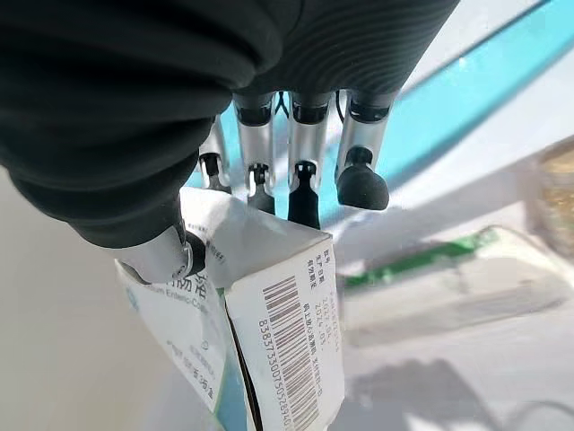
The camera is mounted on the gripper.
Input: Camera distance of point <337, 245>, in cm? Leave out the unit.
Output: 23.7
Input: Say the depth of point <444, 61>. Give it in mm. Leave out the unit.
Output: 144
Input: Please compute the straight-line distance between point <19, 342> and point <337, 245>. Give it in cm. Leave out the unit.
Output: 52.2
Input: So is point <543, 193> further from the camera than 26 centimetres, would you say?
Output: No.
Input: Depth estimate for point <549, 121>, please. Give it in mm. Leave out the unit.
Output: 147
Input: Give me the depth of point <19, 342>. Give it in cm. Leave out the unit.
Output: 42.4
